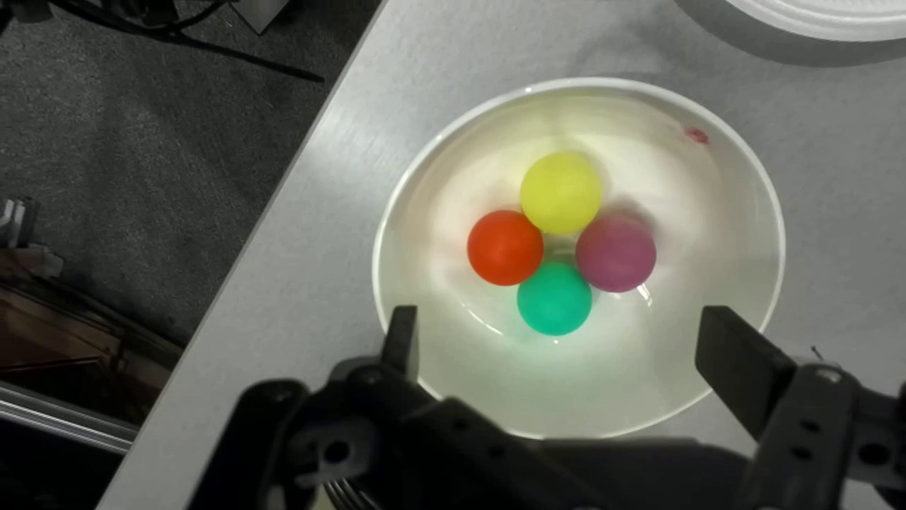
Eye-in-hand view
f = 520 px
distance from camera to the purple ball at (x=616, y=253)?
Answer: Around 25.5 centimeters
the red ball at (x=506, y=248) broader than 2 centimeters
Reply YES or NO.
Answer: YES
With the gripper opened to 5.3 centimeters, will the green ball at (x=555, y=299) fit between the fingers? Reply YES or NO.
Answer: YES
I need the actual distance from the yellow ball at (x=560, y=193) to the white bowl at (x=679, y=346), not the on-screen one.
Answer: Around 10.2 centimeters
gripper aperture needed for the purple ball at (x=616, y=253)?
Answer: Around 3.9 centimeters
